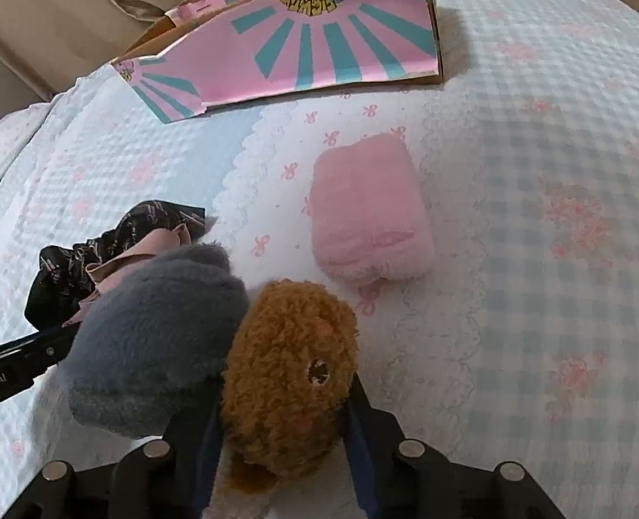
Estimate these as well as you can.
Query: distance camera the brown plush seen at <285, 368>
Reply in plain English. Answer "N/A" if you can't see it.
Result: Looks like 9 cm.
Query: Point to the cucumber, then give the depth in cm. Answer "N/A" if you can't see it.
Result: N/A
